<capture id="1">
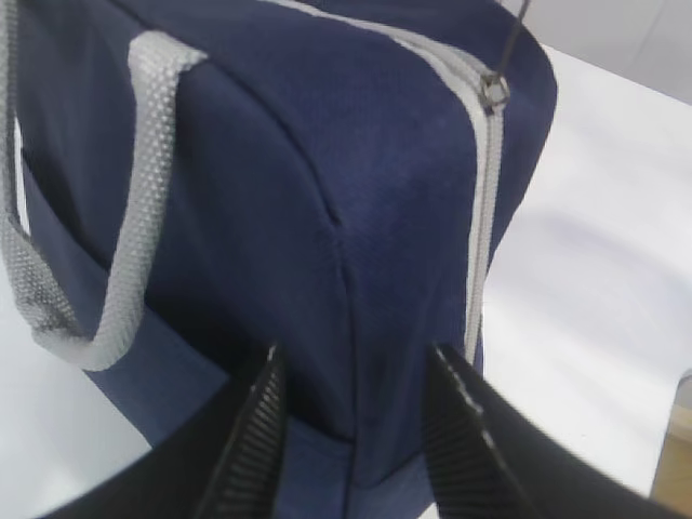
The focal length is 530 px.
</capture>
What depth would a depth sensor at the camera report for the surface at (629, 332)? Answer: 16.4 in
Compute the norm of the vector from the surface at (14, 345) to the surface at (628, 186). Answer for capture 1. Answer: 22.1 in
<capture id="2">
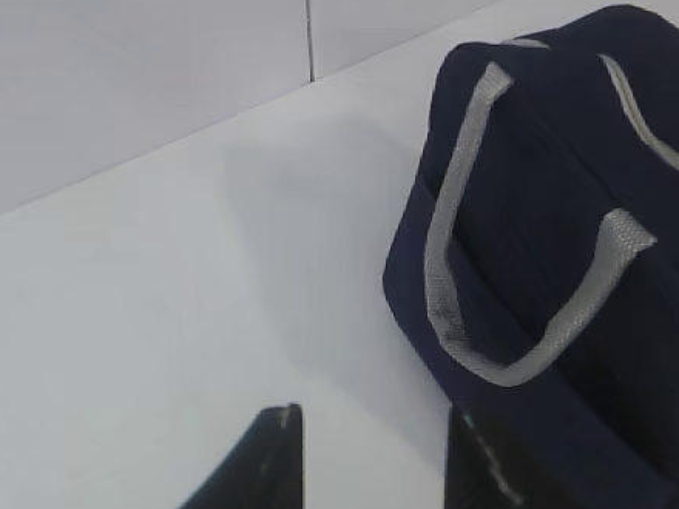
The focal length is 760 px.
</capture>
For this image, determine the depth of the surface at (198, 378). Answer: 19.3 in
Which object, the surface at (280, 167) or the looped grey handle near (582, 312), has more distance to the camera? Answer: the surface at (280, 167)
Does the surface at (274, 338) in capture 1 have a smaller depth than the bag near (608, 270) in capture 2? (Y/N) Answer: Y
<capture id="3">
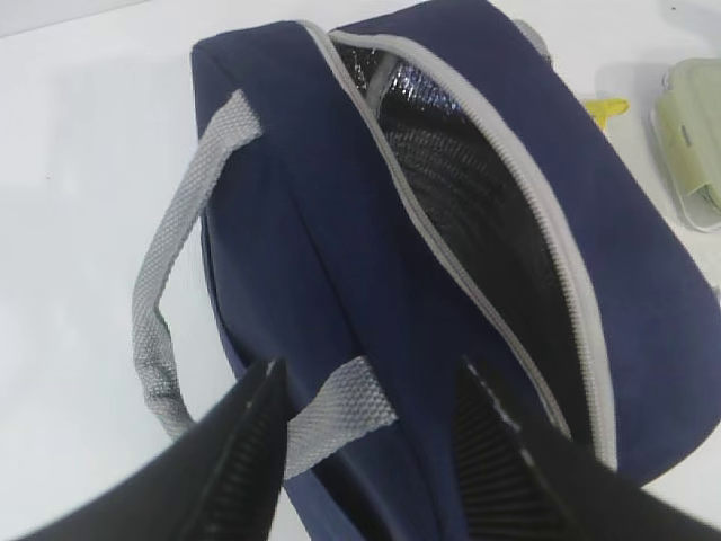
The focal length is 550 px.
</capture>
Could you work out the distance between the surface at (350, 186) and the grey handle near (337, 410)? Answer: 2.8 in
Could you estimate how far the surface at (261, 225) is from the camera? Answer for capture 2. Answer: 22.5 in
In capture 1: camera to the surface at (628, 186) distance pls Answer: 22.2 in
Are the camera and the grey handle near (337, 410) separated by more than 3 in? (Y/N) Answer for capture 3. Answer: Y
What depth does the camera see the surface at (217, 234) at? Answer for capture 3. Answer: 8.5 in
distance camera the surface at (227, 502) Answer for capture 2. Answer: 3.4 in
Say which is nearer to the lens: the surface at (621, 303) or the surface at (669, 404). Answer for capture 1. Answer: the surface at (669, 404)
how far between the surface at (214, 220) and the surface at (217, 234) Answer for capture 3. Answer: 0.2 in
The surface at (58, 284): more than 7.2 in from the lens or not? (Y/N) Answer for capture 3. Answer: Y
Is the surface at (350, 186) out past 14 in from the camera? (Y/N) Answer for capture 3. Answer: N
